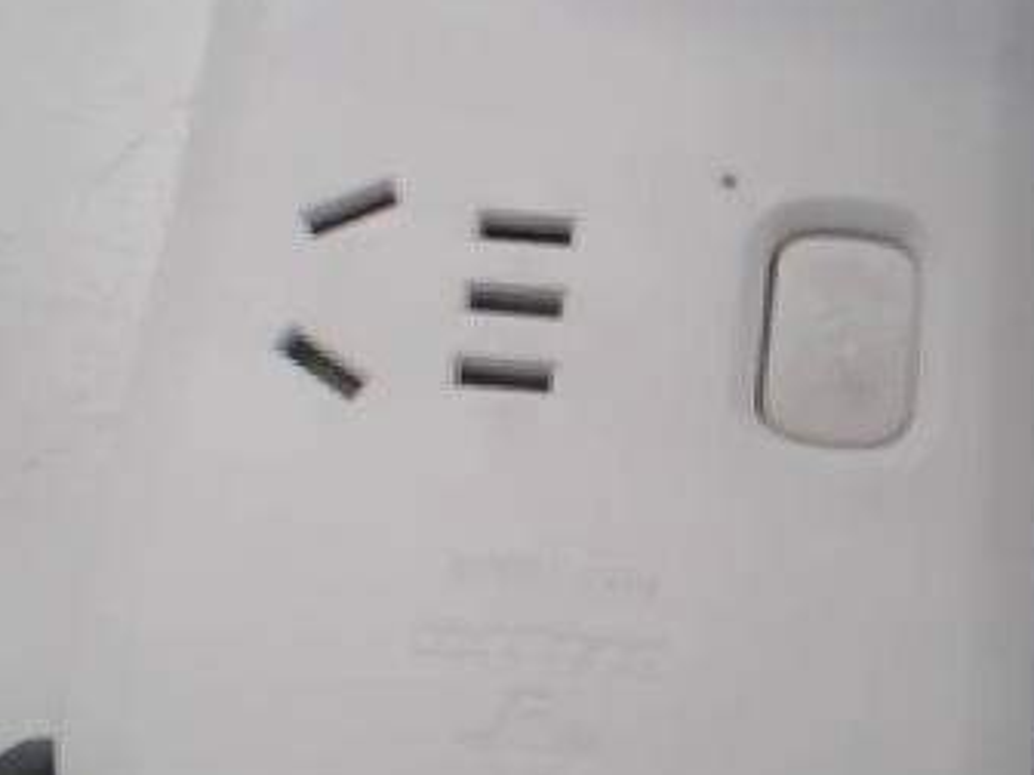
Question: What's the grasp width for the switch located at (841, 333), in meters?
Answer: 0.011 m

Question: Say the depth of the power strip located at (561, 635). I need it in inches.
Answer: 4.0 in

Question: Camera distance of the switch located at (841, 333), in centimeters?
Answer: 10.8 cm

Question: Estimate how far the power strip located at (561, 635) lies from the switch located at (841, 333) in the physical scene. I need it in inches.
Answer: 1.2 in

